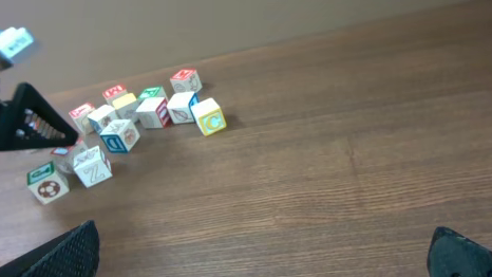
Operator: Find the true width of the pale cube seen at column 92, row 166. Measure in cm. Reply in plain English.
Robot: Somewhere near 3.4 cm.
